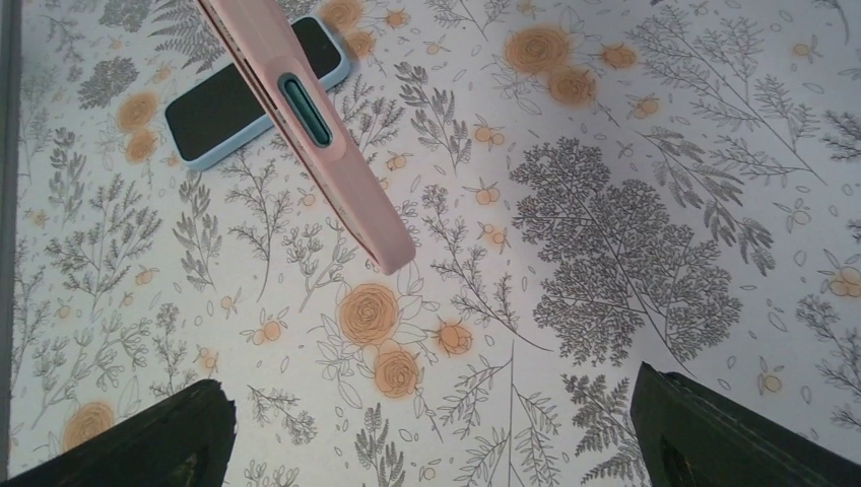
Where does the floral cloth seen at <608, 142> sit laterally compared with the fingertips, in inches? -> 4.1 in to the right
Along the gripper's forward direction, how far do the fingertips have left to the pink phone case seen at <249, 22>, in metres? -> 0.037 m
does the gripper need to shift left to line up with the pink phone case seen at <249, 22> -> yes
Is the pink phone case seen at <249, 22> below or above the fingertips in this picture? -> above
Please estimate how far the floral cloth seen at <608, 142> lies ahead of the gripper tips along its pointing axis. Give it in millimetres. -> 210 mm
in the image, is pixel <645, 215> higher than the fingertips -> yes
